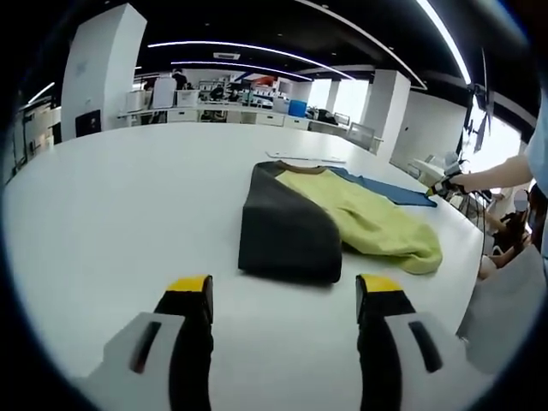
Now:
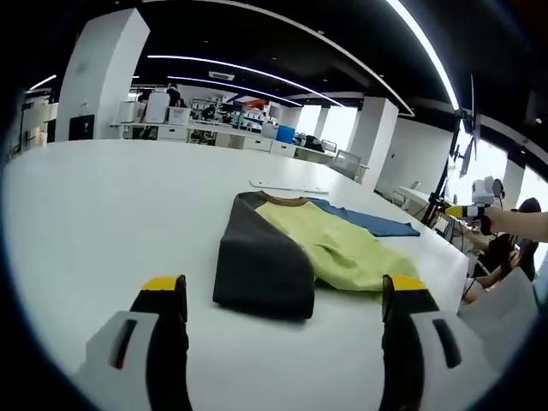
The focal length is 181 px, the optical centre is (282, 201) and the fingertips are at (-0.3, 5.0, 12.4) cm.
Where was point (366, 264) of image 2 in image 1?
[390, 229]
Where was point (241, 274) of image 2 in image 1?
[265, 239]
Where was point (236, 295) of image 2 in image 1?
[261, 262]
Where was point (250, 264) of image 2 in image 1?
[275, 228]
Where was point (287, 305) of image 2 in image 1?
[314, 268]
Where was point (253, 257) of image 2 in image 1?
[277, 221]
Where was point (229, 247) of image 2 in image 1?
[252, 213]
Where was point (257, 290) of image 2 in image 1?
[283, 254]
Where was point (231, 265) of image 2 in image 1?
[255, 231]
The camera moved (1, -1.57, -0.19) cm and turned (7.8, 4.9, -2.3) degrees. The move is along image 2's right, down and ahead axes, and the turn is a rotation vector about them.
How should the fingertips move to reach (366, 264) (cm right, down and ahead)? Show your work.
Match in image 1: (390, 229)
Lens distortion: too large to triangulate
Depth ≈ 27.2 cm
Right of the camera ≈ 14.5 cm
Down from the camera ≈ 10.7 cm
From the fingertips = (right, down, depth) - fingertips = (14.5, 10.7, 27.2) - (-0.3, 5.0, 12.4) = (14.8, 5.7, 14.8) cm
If I closed now, would that point be between the fingertips? no
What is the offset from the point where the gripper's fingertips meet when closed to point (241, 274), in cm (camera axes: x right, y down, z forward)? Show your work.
Match in image 1: (265, 239)
Lens distortion: small
Corrected for the turn = (265, 239) rotated by (-7.8, -4.9, 2.3) degrees = (246, 265)
Shift in y = 265 - 274 = -9 px, too small to triangulate
Depth ≈ 18.8 cm
Right of the camera ≈ -4.6 cm
Down from the camera ≈ 8.2 cm
From the fingertips = (right, down, depth) - fingertips = (-4.6, 8.2, 18.8) - (-0.3, 5.0, 12.4) = (-4.3, 3.2, 6.4) cm
If I closed now, would that point be between the fingertips? no
